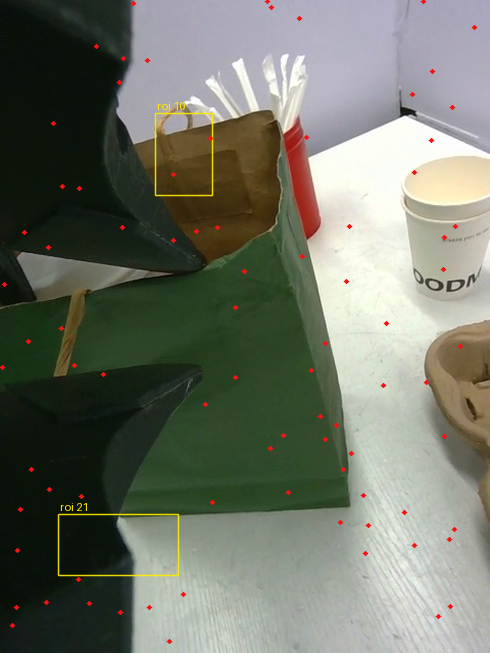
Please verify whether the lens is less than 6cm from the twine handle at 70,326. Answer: No
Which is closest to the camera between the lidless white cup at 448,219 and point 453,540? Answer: point 453,540
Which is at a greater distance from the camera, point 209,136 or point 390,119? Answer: point 390,119
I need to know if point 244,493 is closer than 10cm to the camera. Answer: No
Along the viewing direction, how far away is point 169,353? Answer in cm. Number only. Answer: 16.4
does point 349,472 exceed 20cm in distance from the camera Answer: Yes
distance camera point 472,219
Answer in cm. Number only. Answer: 34.5
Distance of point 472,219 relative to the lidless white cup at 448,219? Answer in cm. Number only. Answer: 1.9
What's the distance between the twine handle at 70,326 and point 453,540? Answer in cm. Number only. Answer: 29.4
